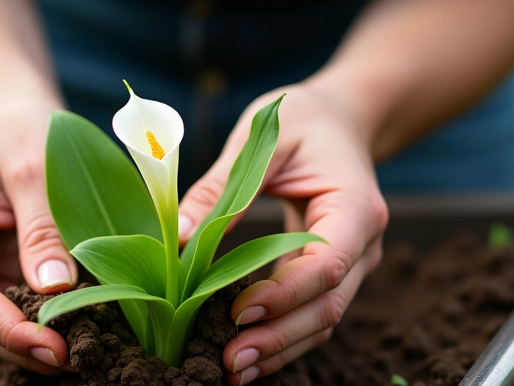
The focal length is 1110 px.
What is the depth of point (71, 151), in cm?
62.5
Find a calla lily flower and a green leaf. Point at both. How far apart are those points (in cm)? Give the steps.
Calla lily flower: pixel (153, 147), depth ≈ 55.4 cm
Green leaf: pixel (234, 193), depth ≈ 60.0 cm
Difference in the image plane ≈ 4.8 cm
Depth difference = 60.0 - 55.4 = 4.6 cm
Straight-line distance = √(difference in the image plane² + depth difference²) = √(4.8² + 4.6²) = 6.6 cm
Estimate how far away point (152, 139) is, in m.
0.552
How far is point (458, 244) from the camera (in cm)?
82.3
